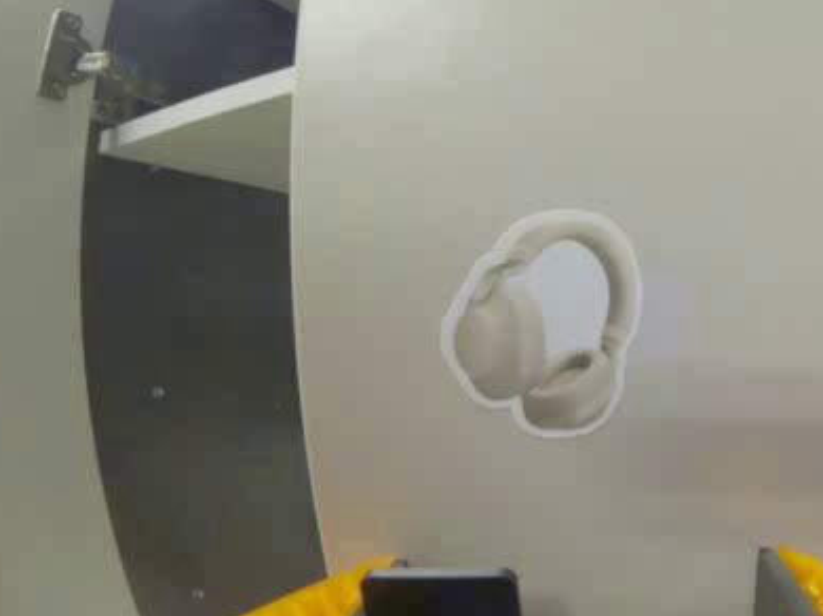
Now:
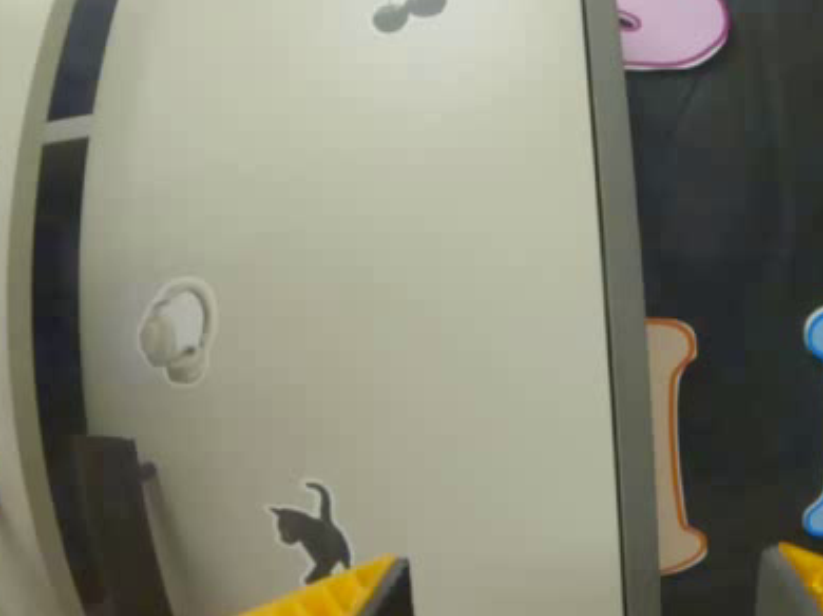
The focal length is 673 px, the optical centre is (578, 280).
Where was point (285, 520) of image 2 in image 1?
hidden
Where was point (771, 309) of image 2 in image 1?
out of view
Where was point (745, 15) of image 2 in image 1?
out of view
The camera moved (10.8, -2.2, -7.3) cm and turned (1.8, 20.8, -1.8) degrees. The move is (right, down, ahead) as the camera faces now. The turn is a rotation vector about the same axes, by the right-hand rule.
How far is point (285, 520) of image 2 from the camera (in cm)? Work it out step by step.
Same point in image 1: hidden, so can't triangulate
Estimated depth: about 26.0 cm
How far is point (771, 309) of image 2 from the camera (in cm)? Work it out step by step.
Same point in image 1: out of view, so can't triangulate
Estimated depth: about 66.1 cm
